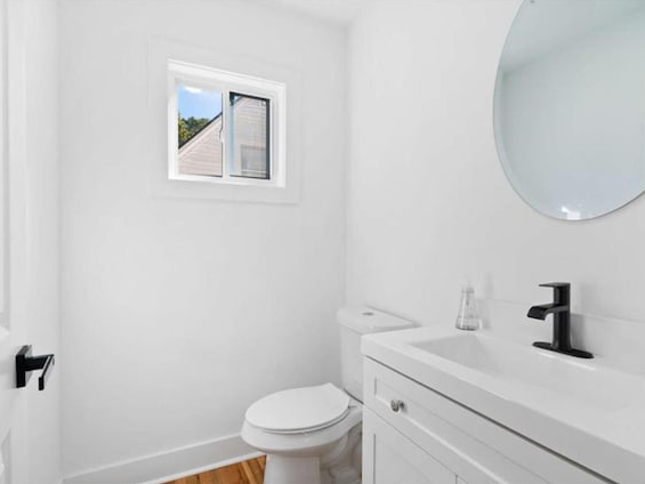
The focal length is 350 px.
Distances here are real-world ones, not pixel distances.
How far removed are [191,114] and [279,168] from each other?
1.75 feet

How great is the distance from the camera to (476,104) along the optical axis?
129cm

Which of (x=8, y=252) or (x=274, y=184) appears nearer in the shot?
(x=8, y=252)

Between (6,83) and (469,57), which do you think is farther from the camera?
(469,57)

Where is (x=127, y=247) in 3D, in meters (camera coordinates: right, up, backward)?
(-0.89, -0.02, -1.57)

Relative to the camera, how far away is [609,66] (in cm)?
95

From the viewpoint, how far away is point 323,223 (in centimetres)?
203

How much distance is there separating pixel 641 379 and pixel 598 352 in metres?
0.12

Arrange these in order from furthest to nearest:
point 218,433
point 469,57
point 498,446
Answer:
point 218,433
point 469,57
point 498,446

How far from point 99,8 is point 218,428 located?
203 centimetres

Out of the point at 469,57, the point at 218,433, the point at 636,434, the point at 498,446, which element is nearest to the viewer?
the point at 636,434

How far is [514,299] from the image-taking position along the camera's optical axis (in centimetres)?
116

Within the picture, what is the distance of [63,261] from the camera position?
1.45m

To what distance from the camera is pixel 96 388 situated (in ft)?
4.96

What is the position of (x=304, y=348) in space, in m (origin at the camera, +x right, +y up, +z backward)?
(-0.11, -0.60, -1.98)

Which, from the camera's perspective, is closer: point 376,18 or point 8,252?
point 8,252

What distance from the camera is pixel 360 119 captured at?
76.5 inches

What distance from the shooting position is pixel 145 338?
1.61 meters

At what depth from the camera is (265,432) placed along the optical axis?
132 centimetres

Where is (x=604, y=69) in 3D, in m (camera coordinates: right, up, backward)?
(0.75, 0.46, -0.96)

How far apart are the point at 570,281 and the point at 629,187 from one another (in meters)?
0.28

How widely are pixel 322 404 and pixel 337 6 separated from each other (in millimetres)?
1986

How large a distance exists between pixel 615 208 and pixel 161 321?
173 cm
